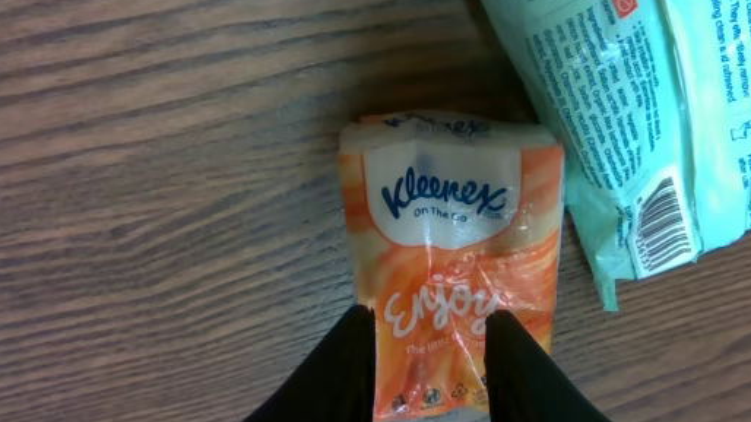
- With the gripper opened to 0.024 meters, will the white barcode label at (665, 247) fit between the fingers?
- Yes
